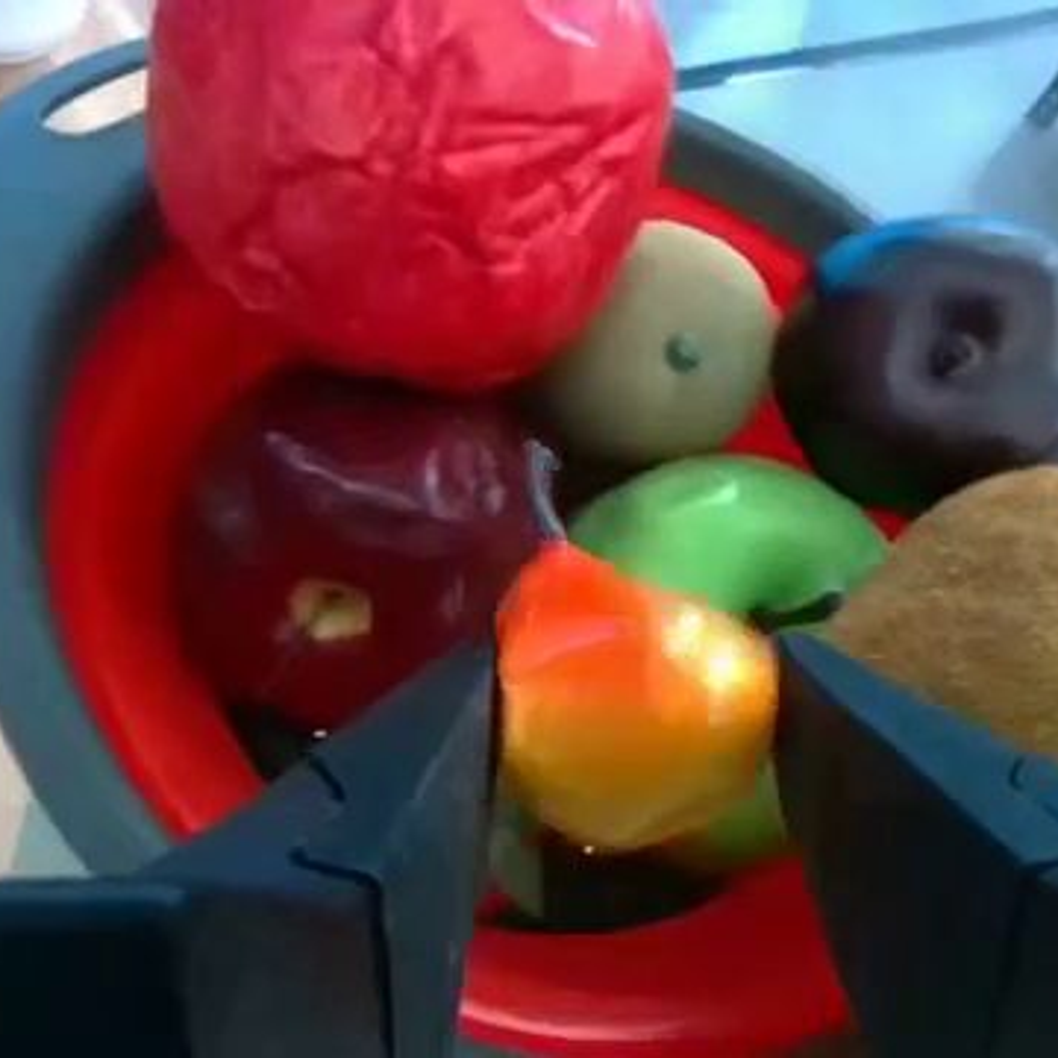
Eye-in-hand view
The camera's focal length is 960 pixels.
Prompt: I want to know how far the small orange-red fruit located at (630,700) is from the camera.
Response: ~96mm.

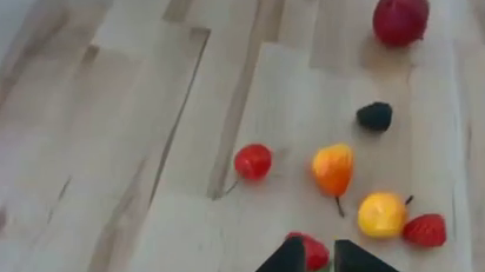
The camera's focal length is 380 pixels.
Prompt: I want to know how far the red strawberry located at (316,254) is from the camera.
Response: ~221mm.

